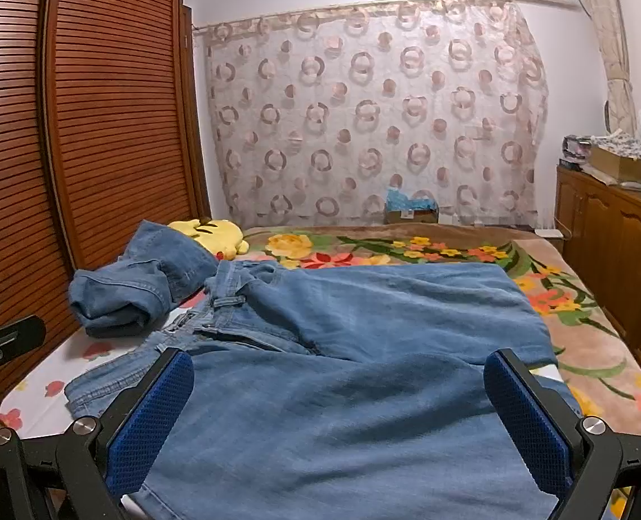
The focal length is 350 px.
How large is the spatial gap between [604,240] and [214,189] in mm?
2560

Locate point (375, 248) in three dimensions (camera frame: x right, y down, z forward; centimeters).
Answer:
(21.0, -4.4, 134.7)

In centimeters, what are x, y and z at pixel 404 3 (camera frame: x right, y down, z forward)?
(52.5, -165.7, 181.9)

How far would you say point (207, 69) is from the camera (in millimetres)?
2284

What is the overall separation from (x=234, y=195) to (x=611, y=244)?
8.011 feet

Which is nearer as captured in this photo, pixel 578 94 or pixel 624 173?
pixel 624 173

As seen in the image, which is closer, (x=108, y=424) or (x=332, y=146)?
(x=108, y=424)

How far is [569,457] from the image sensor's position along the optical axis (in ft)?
0.199

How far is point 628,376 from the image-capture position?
40.4 centimetres

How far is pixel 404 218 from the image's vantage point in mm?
2071

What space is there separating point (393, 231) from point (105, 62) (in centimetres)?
138.2

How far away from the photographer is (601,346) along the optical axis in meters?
0.511

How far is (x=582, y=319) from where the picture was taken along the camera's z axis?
24.06 inches

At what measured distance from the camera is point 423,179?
217.6 cm

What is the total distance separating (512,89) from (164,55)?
1.953 metres

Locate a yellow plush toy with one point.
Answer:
[212, 232]

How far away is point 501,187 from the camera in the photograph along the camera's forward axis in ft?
6.528
